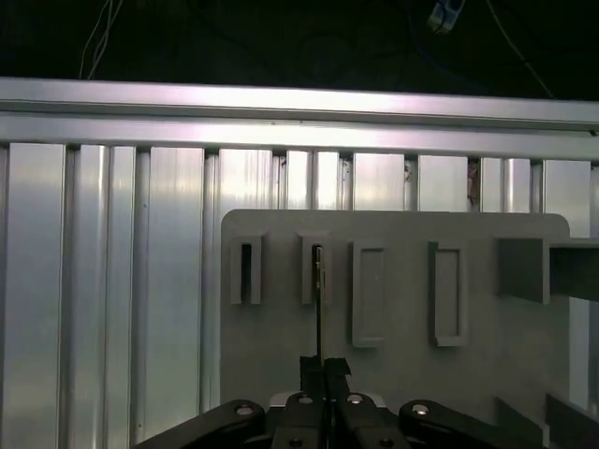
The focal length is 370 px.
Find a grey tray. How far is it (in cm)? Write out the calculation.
Pixel: (401, 373)
Edges: (222, 312), (568, 319)
Apparent span = √((568 − 222)² + (319 − 312)²) = 346 px
True span ≈ 20.6 cm
Depth = focal length × true span ÷ apparent span = 370 × 20.6 ÷ 346 = 22.0 cm
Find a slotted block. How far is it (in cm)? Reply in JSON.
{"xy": [307, 277], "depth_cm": 19.5}
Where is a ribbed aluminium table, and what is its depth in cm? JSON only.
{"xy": [112, 281], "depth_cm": 21.4}
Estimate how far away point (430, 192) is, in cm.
22.4
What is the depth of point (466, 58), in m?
1.10
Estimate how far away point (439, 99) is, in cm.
22.5
